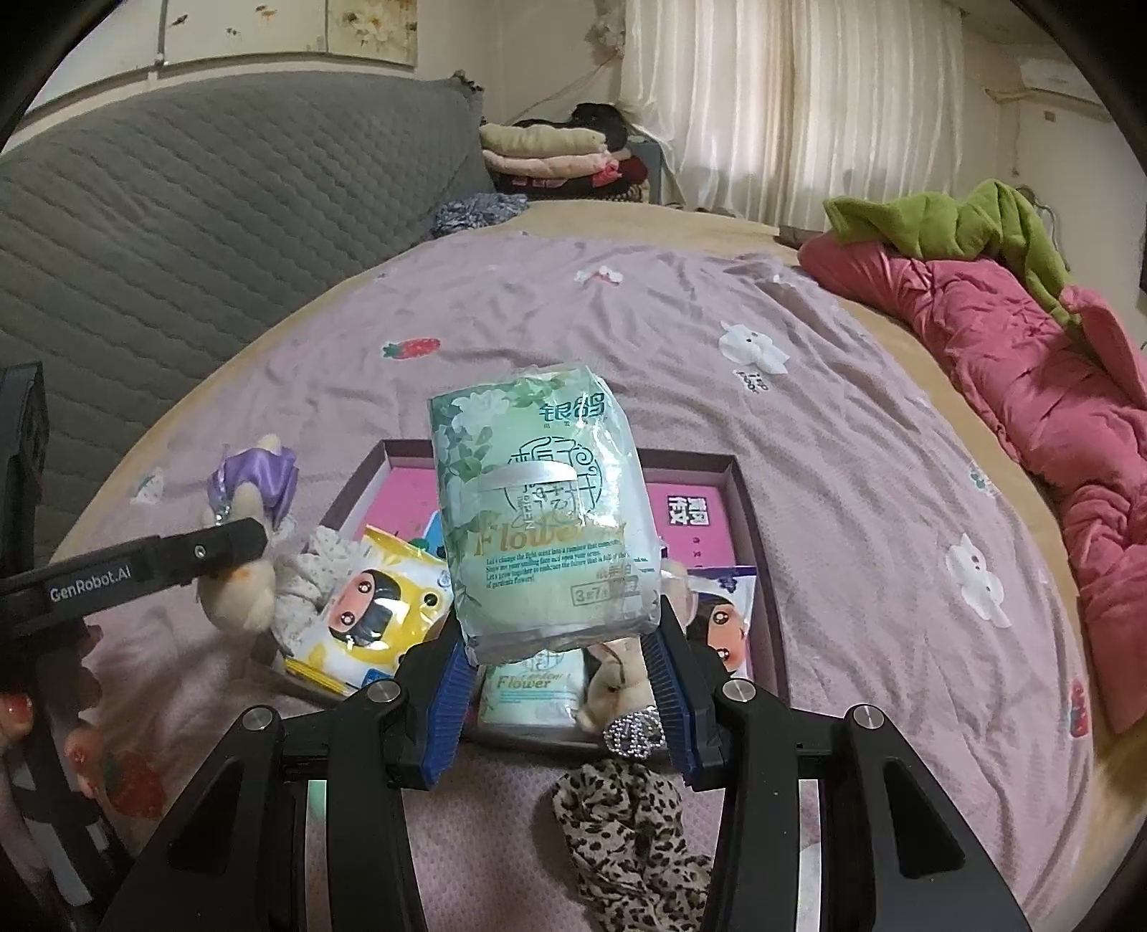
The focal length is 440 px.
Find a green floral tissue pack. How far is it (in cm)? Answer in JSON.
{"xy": [545, 517], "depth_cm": 10.5}
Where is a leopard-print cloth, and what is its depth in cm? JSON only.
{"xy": [631, 832], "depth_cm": 14.8}
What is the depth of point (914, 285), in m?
0.600
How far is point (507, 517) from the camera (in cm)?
10.5
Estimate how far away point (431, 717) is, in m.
0.070
